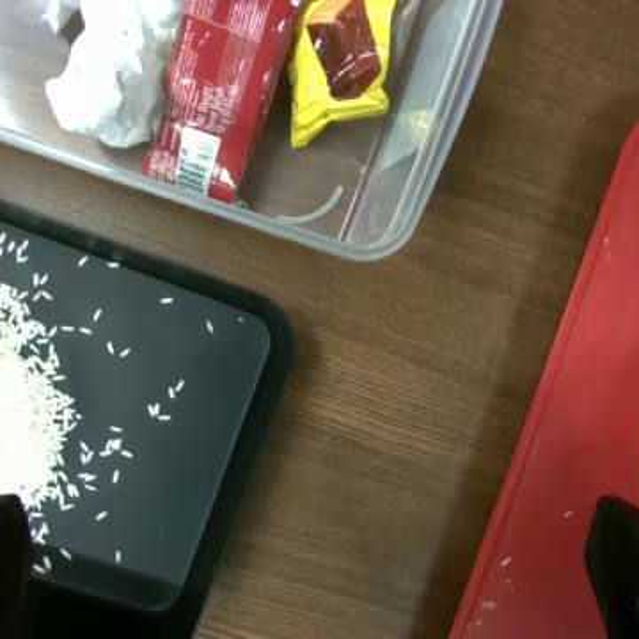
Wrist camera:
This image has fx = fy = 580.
how far from the yellow wrapper at (341, 54) are the gripper tips right now
(1) 73 cm
(2) 41 cm
(3) 23 cm
(4) 13 cm
Answer:
3
In this wrist-cam shot, is the black tray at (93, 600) right of the fingers?
(1) No
(2) Yes
Answer:
1
How far are the gripper fingertips from the white tissue at (105, 94)?
(1) 21 cm
(2) 11 cm
(3) 41 cm
(4) 6 cm
Answer:
1
What is the two-direction offset between the gripper axis and the red wrapper at (231, 50)?
(1) 4 cm left, then 7 cm up
(2) 4 cm right, then 7 cm down
(3) 4 cm left, then 7 cm down
(4) 4 cm right, then 7 cm up
Answer:
1
Robot self-check: advance 10 cm in gripper direction; still short of the red wrapper at (231, 50)?
(1) Yes
(2) No
Answer:
1
